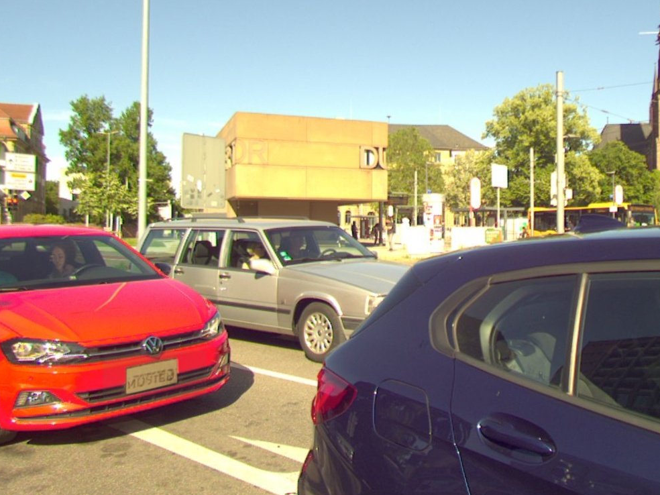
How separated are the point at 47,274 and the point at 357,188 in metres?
34.2

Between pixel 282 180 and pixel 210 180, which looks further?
pixel 282 180

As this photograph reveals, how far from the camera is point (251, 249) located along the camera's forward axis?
8.36 meters

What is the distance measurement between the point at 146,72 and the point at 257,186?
21694 mm

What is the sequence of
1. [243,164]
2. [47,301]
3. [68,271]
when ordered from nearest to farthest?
[47,301] → [68,271] → [243,164]

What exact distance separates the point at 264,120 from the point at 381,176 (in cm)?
767

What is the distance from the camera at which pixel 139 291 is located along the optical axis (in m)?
5.37

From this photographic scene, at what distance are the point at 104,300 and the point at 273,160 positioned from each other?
3409 cm

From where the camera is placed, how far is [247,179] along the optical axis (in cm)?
3839

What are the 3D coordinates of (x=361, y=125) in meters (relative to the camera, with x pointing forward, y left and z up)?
(40.07, -1.93, 7.16)

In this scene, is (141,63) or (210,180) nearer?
(210,180)

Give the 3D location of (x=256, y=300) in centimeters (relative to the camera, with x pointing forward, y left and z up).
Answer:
(750, 77, -55)

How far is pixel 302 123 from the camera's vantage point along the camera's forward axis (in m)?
39.1

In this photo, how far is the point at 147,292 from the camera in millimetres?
5362

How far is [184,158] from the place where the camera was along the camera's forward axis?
15.0 m

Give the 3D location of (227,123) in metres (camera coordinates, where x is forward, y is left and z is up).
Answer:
(41.37, 6.13, 7.36)

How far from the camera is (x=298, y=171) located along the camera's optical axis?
39198mm

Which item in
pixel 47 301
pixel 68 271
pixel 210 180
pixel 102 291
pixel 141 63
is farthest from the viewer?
pixel 141 63

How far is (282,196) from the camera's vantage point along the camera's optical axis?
128ft

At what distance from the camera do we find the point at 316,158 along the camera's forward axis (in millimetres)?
39401

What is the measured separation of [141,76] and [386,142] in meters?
25.1

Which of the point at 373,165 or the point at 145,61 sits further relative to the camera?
the point at 373,165

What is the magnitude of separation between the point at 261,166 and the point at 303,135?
10.1ft
